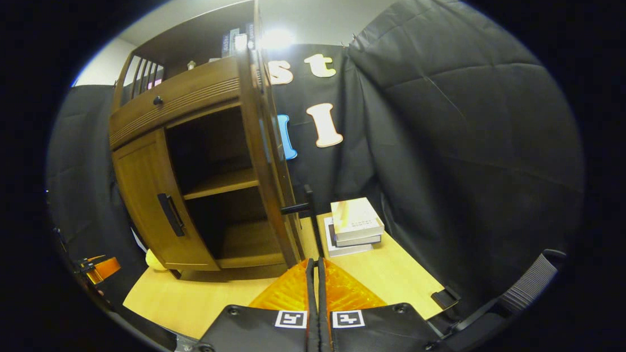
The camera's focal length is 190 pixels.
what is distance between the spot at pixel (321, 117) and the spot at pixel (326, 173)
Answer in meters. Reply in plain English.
It's about 0.421 m.
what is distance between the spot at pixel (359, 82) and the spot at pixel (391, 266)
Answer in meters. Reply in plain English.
It's about 1.220 m.
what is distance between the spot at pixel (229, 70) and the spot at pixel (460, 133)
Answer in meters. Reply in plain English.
It's about 0.879 m.
